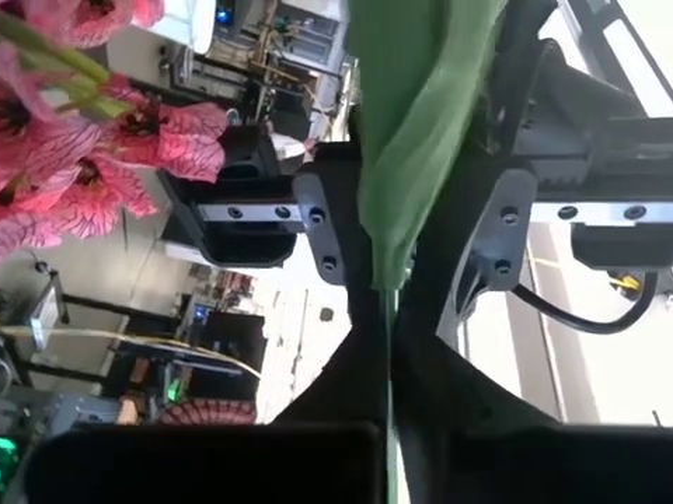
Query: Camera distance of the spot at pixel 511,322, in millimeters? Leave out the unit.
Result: 3330
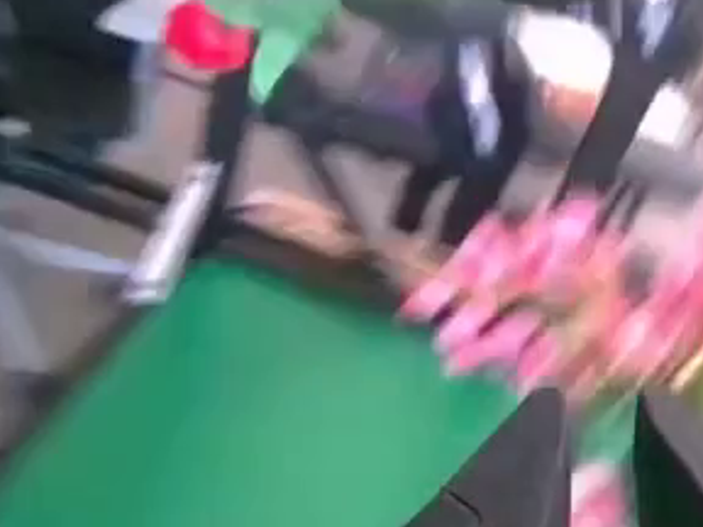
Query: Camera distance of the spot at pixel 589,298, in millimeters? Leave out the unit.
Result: 379
